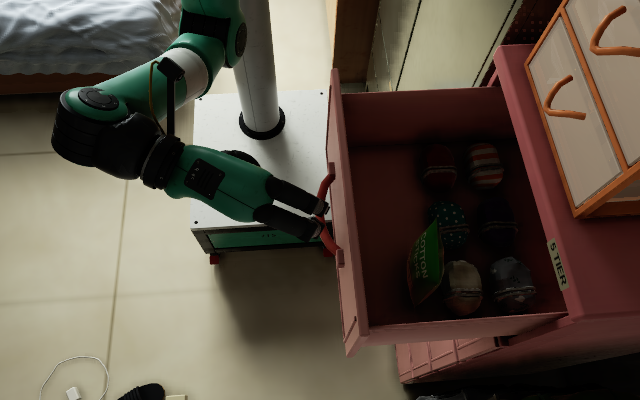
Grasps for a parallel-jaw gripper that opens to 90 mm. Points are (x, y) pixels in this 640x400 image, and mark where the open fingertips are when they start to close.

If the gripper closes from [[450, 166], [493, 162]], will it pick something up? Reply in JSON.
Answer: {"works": false, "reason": "blocked"}

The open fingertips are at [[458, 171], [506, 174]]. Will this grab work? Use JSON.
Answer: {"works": true}

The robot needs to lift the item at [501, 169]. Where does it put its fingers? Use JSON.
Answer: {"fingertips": [[456, 165], [507, 172]]}

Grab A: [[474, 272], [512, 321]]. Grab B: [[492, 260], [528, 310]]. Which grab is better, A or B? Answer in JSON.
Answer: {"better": "B", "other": "slips"}

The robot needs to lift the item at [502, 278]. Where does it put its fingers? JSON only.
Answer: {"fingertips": [[482, 285], [536, 284]]}

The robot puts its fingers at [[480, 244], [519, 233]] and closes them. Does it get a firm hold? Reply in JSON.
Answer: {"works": true}

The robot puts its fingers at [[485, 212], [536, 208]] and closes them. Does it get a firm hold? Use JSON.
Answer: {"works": false, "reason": "finger_hits_object"}

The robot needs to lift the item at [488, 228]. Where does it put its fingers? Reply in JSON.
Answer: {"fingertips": [[470, 227], [517, 220]]}

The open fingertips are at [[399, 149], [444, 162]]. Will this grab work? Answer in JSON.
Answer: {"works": false, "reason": "finger_hits_object"}

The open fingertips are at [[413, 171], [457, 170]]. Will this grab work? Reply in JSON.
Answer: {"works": true}

